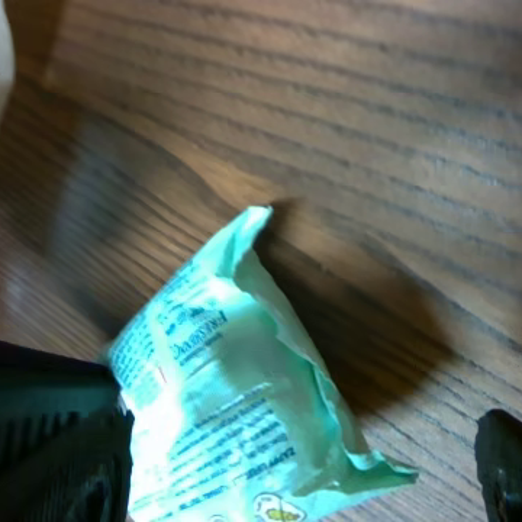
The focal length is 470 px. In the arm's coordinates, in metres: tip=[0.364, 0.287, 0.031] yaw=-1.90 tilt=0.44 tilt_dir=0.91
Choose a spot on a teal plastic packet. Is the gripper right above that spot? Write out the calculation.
Teal plastic packet: at (251, 451)
Going straight down, the gripper lands at: (345, 390)
Gap right in the picture ≈ -0.020 m
Gap up in the picture ≈ -0.015 m
Picture right, in the arm's axes = (cos(yaw), sin(yaw)) = (cos(-1.90), sin(-1.90)) = (-0.323, -0.946)
Picture up, in the arm's axes = (-sin(yaw), cos(yaw)) = (0.946, -0.323)
Move = gap right × picture right + gap up × picture up = -0.020 × (-0.323, -0.946) + (-0.015) × (0.946, -0.323) = (-0.008, 0.024) m
Target = tip + move = (0.364, 0.287) + (-0.008, 0.024) = (0.356, 0.311) m
Length of the move = √((-0.008)² + 0.024²) = 0.025 m
Lined up (within 0.02 m)? 0.025 ≥ 0.02, so no
